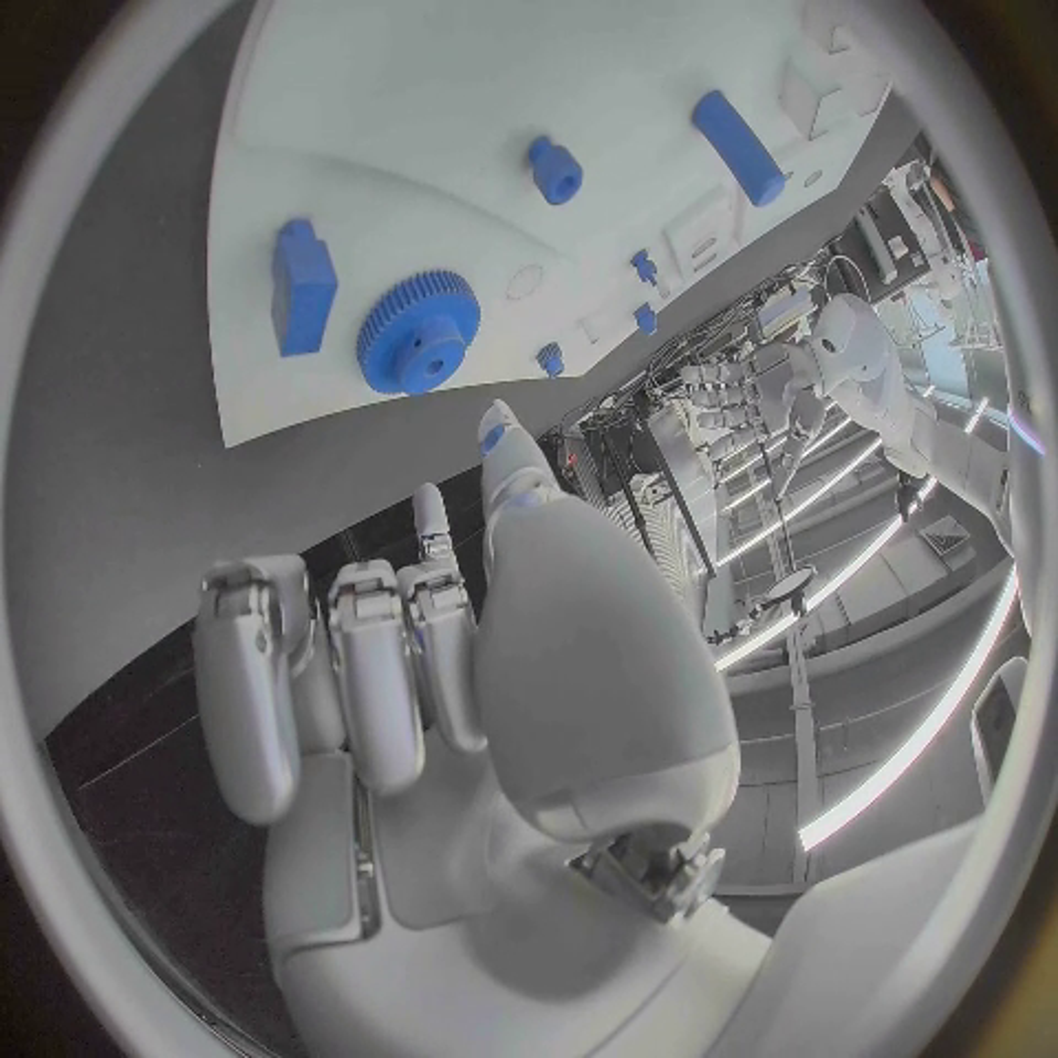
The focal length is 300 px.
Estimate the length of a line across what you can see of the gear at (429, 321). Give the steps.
Physical span ≈ 5.5 cm
Edges: (368, 384), (466, 285)
Apparent span = √((466 − 368)² + (384 − 285)²) = 139 px
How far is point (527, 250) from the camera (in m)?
0.12
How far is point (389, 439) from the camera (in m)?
0.23
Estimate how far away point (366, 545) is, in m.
0.65
